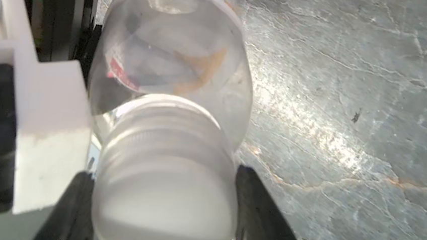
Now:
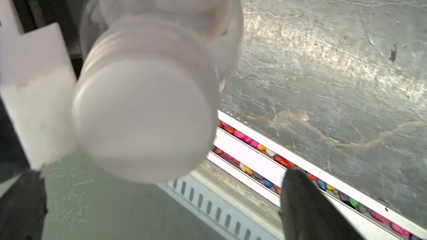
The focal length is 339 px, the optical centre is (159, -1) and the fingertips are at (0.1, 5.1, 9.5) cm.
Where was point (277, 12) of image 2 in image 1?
[261, 47]
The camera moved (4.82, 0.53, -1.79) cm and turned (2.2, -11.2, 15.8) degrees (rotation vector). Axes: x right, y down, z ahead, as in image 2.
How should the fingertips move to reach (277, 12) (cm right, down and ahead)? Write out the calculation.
Match in image 1: (261, 47)
Lens distortion: small
Without the rotation = (261, 47) rotated by (-2.2, 11.2, -15.8) degrees = (351, 23)
Shift in x = 351 − 277 = 74 px
Pixels from centre = 351 − 159 = 192 px
Depth = (focal length × move right − pixels from centre × move ahead) / shift = (339 × 4.82 − 192 × (-1.79)) / 74 = (1633.98 − (-343.68)) / 74 = 1977.66 / 74 = 26.7 cm
Right of the camera = (x − centre x) × depth / focal length = (277 − 159) × 26.7 / 339 = 9.3 cm
Down from the camera = (y − centre y) × depth / focal length = (12 − (-1)) × 26.7 / 339 = 1.0 cm
Offset = (right, down, depth) − fingertips = (9.3, 1.0, 26.7) − (0.1, 5.1, 9.5) = (9.2, -4.1, 17.2) cm
Between the fingers? no
